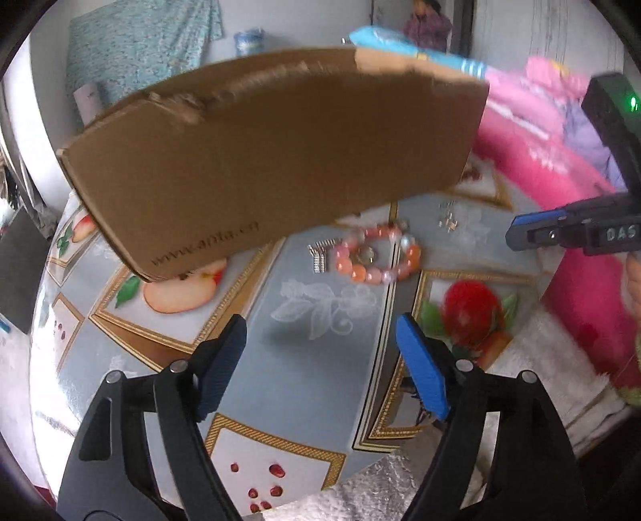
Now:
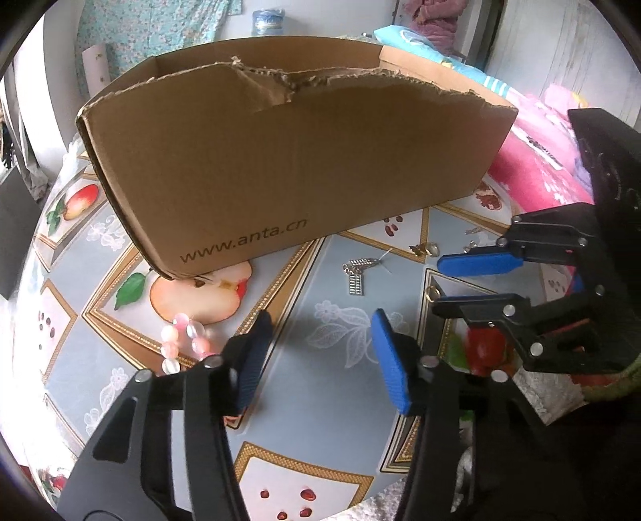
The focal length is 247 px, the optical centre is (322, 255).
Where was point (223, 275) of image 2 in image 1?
[202, 268]
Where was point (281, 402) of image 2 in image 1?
[249, 374]
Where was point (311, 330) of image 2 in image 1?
[277, 306]
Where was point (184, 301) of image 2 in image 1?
[171, 293]
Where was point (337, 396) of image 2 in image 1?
[302, 367]
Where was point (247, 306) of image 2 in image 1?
[223, 290]
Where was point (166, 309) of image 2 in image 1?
[157, 302]
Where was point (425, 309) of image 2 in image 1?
[394, 281]
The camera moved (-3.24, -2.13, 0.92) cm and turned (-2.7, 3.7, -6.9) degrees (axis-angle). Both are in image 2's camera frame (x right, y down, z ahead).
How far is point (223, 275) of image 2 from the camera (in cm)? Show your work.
Match in image 1: (202, 268)
Lens distortion: too large to triangulate
Depth by eye ≈ 14.6 cm
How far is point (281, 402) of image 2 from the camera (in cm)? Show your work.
Match in image 1: (249, 374)
Lens distortion: too large to triangulate
Depth by eye ≈ 10.7 cm
